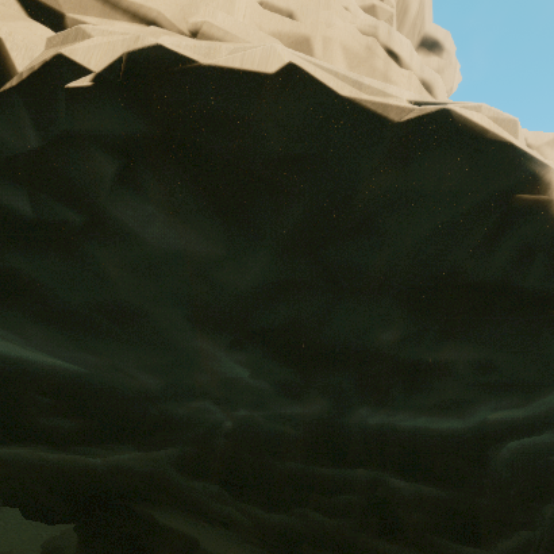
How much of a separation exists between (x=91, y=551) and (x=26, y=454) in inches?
158

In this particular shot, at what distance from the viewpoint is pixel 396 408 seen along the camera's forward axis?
27.1 feet

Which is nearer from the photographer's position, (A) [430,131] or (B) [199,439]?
(A) [430,131]

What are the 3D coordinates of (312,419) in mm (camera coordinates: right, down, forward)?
(697, 2809, 8448)

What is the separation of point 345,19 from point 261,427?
9.63 meters

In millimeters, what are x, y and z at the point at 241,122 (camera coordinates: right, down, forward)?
(-384, -1634, 4615)

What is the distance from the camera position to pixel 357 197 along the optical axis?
212 inches

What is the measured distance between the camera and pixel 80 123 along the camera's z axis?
464cm

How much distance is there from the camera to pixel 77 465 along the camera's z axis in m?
12.6

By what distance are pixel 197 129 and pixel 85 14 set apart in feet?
7.61

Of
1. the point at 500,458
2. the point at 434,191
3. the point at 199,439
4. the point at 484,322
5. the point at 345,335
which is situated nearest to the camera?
the point at 434,191

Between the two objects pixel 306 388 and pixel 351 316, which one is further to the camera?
pixel 306 388

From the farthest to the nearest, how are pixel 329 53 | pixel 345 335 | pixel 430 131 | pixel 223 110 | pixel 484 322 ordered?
1. pixel 329 53
2. pixel 345 335
3. pixel 484 322
4. pixel 430 131
5. pixel 223 110

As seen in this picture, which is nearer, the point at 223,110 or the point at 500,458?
the point at 223,110

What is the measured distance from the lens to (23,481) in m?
13.1

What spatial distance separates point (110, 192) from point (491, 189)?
4.61 meters

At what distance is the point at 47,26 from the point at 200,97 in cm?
245

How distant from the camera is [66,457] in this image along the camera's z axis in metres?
12.2

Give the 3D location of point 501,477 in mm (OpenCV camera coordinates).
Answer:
(4724, 4234, 9154)

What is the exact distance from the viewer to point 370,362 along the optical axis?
24.1 ft

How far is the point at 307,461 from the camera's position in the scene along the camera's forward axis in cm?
893

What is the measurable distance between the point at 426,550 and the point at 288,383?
21.5 feet

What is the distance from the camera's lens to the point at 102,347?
737 cm
